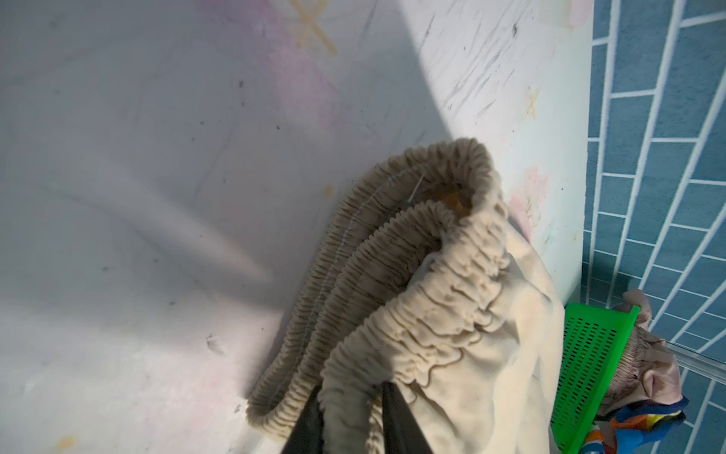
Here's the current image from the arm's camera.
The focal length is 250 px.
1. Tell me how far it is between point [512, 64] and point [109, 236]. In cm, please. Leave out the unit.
23.1
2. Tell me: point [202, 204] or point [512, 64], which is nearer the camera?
point [202, 204]
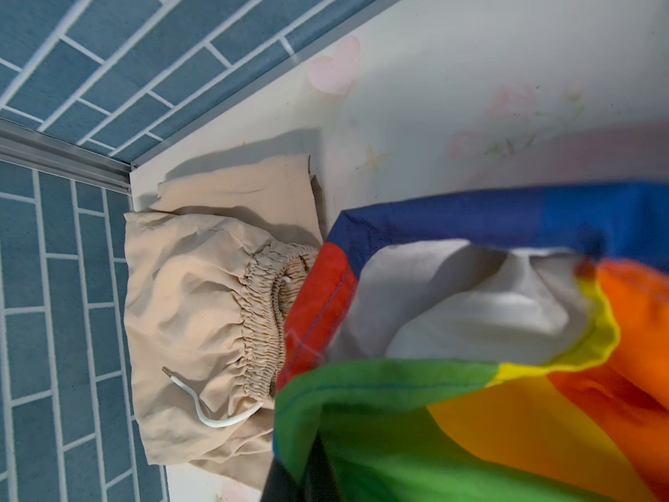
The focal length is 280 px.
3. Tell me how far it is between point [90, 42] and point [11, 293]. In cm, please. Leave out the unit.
27.5
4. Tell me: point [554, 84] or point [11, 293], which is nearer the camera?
point [554, 84]
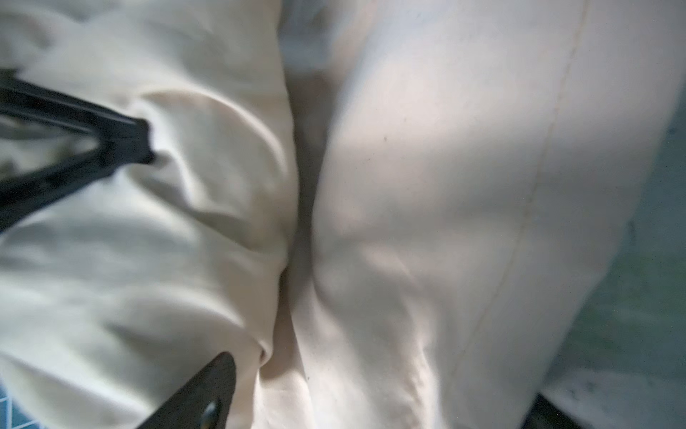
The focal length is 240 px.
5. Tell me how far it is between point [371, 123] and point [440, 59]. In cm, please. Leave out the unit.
3.9
